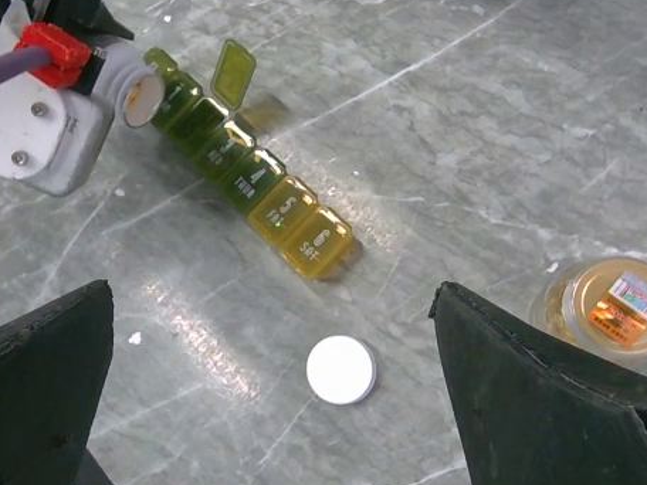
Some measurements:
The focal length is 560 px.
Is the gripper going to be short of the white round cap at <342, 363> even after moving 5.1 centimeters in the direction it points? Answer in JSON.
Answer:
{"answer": true}
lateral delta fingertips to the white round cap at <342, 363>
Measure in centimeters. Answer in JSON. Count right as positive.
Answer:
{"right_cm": 3.3}
